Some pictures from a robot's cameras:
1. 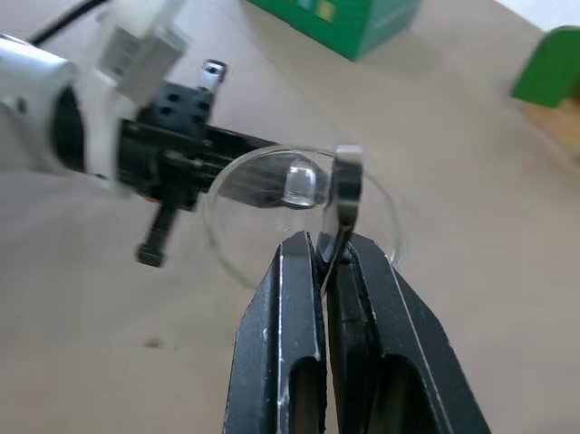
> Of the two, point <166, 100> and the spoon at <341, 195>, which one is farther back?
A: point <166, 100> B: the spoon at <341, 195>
A
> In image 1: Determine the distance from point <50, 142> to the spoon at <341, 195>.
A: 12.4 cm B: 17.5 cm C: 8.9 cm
B
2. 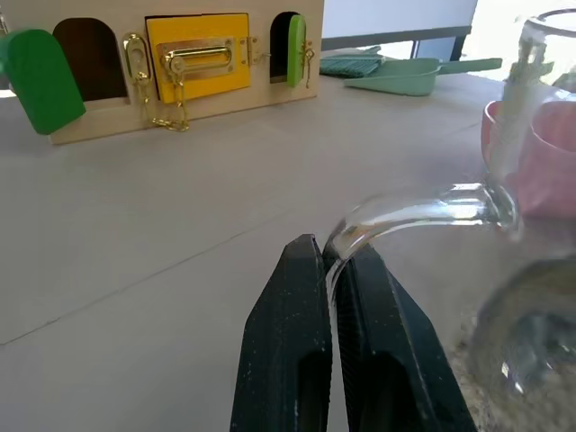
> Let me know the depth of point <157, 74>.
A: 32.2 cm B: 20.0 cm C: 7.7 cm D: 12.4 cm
A
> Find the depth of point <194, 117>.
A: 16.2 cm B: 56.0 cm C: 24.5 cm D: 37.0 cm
D
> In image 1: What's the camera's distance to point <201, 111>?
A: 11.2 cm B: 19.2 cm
B
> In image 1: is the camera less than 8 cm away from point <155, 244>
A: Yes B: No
B
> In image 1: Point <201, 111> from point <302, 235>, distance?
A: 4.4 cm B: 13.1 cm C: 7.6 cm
B
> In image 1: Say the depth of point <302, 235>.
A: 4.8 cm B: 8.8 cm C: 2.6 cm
B
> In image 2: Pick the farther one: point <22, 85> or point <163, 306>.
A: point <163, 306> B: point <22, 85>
B
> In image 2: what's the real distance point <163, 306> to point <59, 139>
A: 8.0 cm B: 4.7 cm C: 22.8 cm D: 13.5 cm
C
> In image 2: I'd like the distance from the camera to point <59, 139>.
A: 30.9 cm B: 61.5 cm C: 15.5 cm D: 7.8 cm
A
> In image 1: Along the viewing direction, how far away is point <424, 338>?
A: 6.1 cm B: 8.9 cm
A
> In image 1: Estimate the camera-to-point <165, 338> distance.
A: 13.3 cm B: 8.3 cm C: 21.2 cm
C
